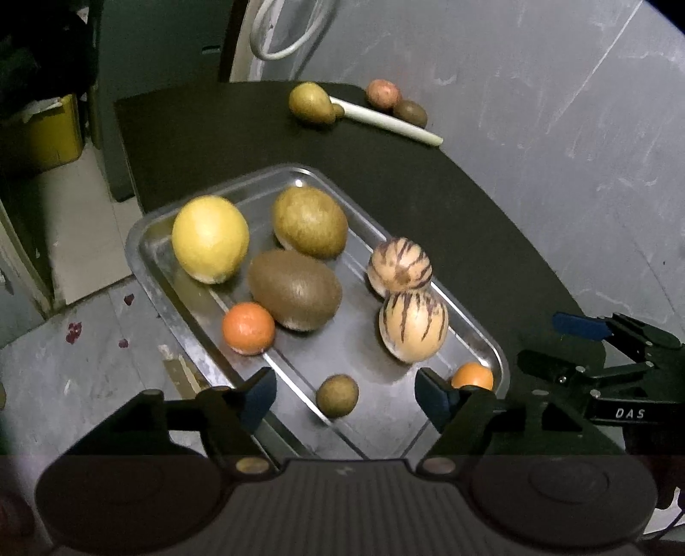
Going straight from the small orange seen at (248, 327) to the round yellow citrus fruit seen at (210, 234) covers 2.5 in.
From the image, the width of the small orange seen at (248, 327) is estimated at 1.3 in.
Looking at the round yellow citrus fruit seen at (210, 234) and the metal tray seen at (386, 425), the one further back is the metal tray.
